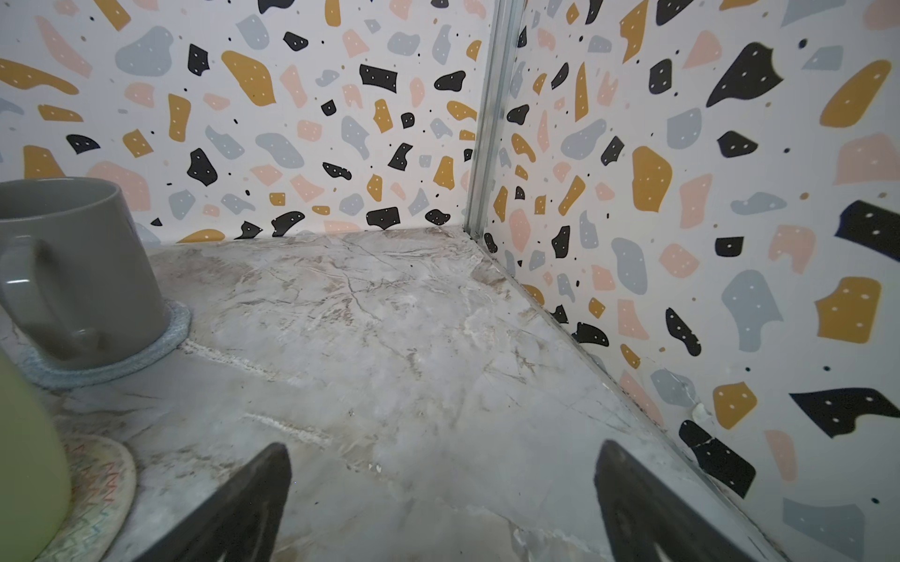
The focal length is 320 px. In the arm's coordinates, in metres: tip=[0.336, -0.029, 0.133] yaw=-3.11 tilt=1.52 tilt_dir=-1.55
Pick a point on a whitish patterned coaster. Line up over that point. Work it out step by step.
Whitish patterned coaster: at (101, 463)
Spot straight below the gripper: below the image
Offset right in the image ~ -0.193 m
Offset up in the image ~ 0.053 m
Image right, in the arm's axes = (cos(yaw), sin(yaw)) = (cos(-3.11), sin(-3.11)) = (-1.000, -0.032)
Image up, in the arm's axes = (-sin(yaw), cos(yaw)) = (0.032, -1.000)
Move = offset right * image right + offset up * image up = -0.193 * (-1.000, -0.032) + 0.053 * (0.032, -1.000) = (0.195, -0.047) m
Target = tip + move = (0.336, -0.029) + (0.195, -0.047) = (0.531, -0.076) m
Length of the move = sqrt(0.195**2 + (-0.047)**2) = 0.201 m
Already lined up (within 0.02 m)? 0.201 >= 0.02, so no
